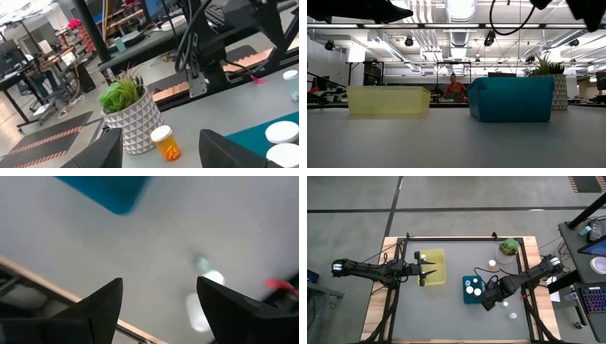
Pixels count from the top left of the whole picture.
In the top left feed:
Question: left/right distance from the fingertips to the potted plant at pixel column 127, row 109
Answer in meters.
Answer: Close to 0.038 m left.

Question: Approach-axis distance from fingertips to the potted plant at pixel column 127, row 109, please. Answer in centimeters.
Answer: 41.6 cm forward.

